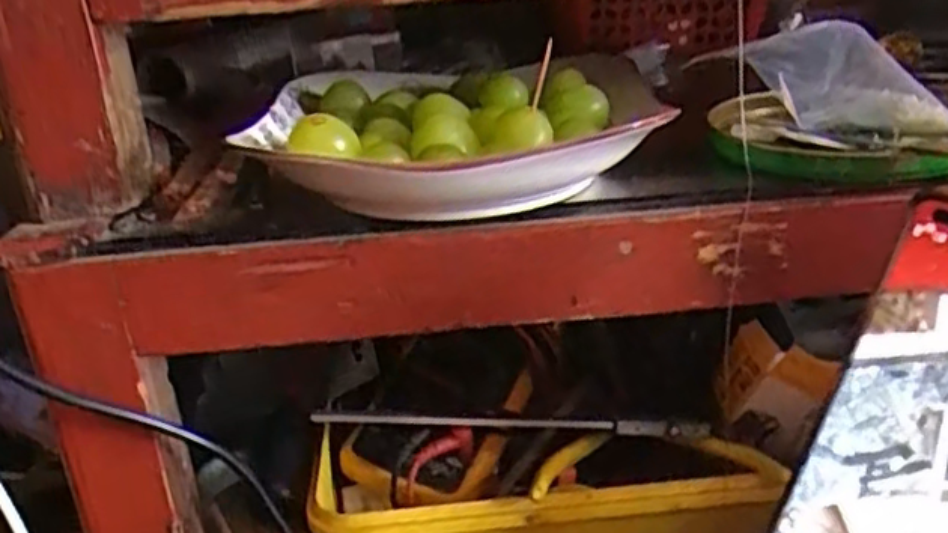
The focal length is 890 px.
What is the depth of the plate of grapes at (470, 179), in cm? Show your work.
Opposite edges: (226, 142), (680, 114)
Physical span ≈ 21.4 cm
Apparent span = √((680 − 226)² + (142 − 114)²) = 455 px
Depth = focal length × physical span ÷ apparent span = 890 × 21.4 ÷ 455 = 41.9 cm
